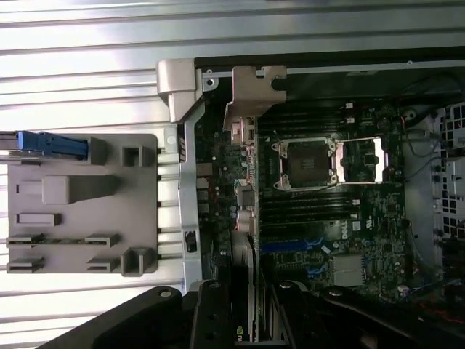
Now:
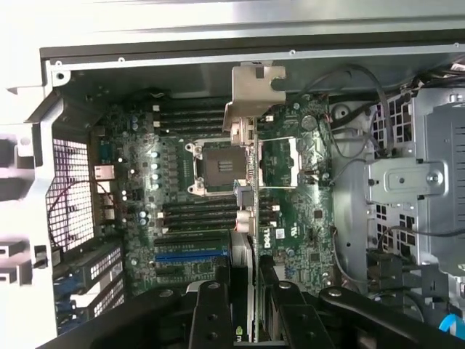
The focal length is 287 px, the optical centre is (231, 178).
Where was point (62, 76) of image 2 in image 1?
[210, 82]
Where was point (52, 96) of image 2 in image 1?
[199, 100]
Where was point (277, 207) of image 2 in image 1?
[358, 201]
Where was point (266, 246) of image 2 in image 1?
[342, 237]
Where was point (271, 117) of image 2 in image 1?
[352, 119]
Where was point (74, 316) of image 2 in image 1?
hidden
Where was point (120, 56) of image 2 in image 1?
[263, 65]
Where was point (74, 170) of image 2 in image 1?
hidden
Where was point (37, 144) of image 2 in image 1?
[180, 142]
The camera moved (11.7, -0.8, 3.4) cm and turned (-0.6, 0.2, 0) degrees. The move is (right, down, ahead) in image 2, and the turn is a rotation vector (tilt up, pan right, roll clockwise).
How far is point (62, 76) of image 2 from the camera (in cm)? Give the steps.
In image 1: (210, 82)
Lens distortion: small
Without the rotation = (210, 82) rotated by (0.6, -0.2, 0) degrees = (209, 79)
Parallax in x = 209 − 62 = 147 px
Pixels from centre = 209 − 231 = -22 px
Depth = (focal length × move right − pixels from centre × move ahead) / parallax = (287 × 11.7 − (-22) × 3.4) / 147 = (3357.9 − (-74.8)) / 147 = 3432.7 / 147 = 23.4 cm
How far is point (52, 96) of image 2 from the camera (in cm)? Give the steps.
In image 1: (199, 100)
Lens distortion: small
Without the rotation = (199, 100) rotated by (0.6, -0.2, 0) degrees = (198, 97)
Parallax in x = 198 − 52 = 146 px
Pixels from centre = 198 − 231 = -33 px
Depth = (focal length × move right − pixels from centre × move ahead) / parallax = (287 × 11.7 − (-33) × 3.4) / 146 = (3357.9 − (-112.2)) / 146 = 3470.1 / 146 = 23.8 cm
